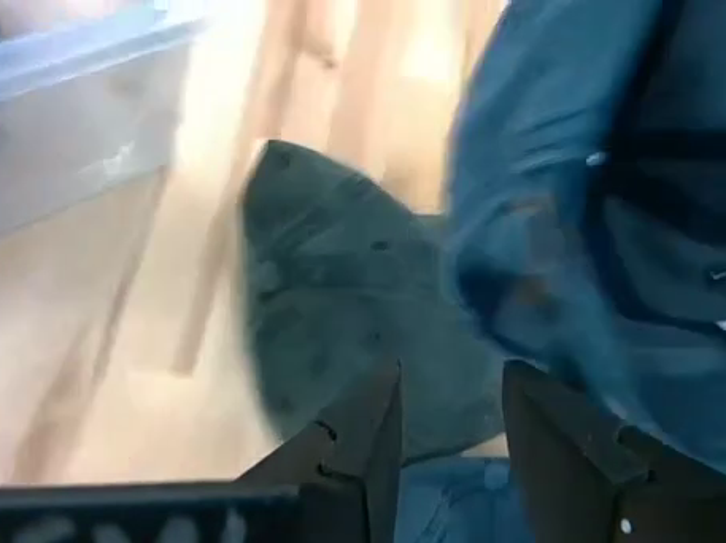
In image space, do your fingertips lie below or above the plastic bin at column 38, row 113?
Below

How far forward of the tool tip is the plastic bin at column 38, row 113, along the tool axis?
0.198 m

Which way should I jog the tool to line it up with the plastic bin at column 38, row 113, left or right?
Left

